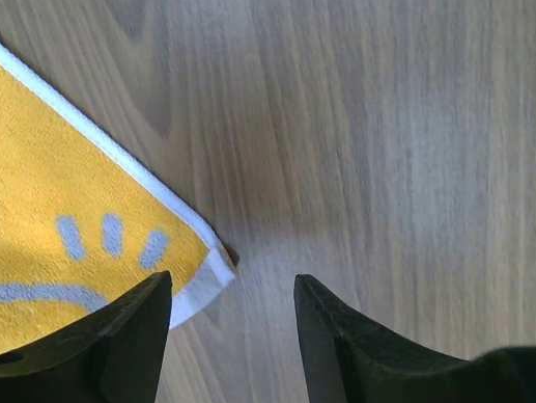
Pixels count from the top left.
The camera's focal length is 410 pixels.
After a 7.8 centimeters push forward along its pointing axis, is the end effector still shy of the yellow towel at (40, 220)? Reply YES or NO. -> NO
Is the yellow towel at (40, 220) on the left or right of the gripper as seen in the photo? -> The yellow towel at (40, 220)? left.
